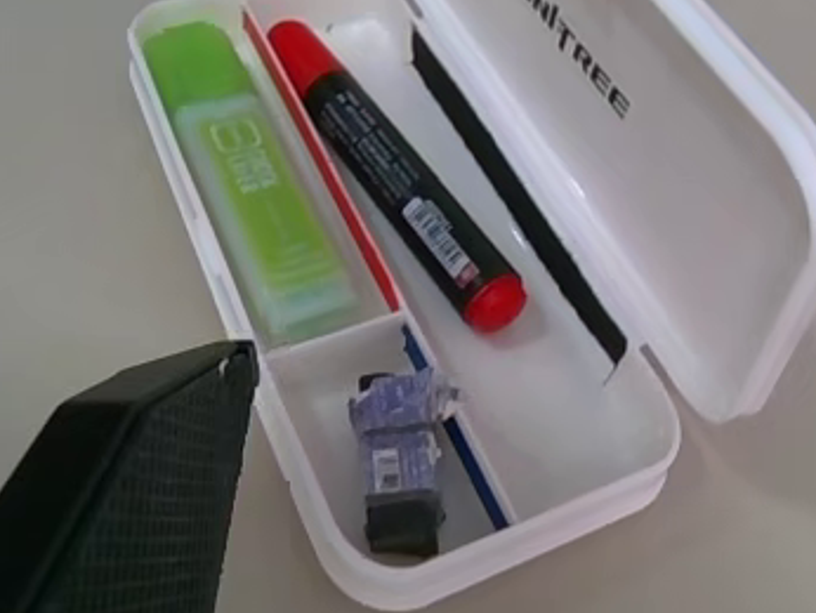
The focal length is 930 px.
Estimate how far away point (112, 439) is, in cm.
7.0
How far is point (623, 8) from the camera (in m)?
0.197
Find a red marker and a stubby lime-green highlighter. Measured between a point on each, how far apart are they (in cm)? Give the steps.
Red marker: at (477, 279), depth ≈ 23.3 cm
Stubby lime-green highlighter: at (293, 281), depth ≈ 22.8 cm
Gap across the image ≈ 4.5 cm
Depth gap = 23.3 - 22.8 = 0.5 cm
Total distance = sqrt(gap across the image^2 + depth gap^2) = sqrt(4.5^2 + 0.5^2) = 4.5 cm
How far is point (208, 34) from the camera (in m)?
0.281
